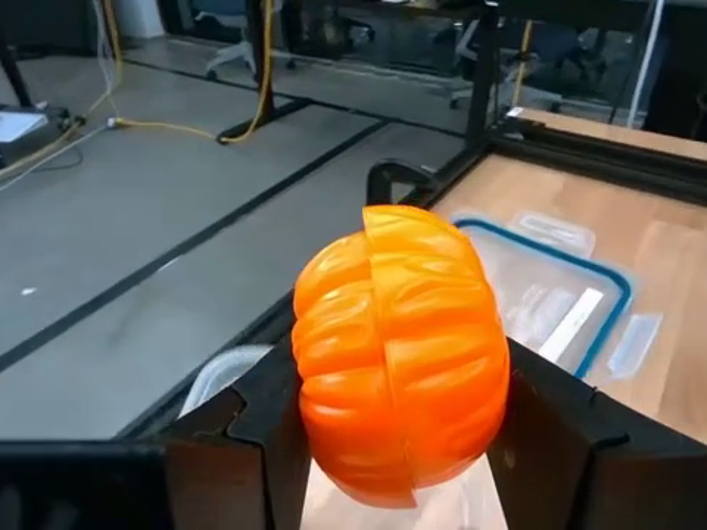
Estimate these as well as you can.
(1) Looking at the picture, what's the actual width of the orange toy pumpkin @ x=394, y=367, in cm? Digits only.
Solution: 3.5
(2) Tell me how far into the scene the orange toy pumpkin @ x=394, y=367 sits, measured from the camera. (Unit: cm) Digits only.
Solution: 7.3
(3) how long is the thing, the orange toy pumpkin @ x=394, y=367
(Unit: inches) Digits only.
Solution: 2.0
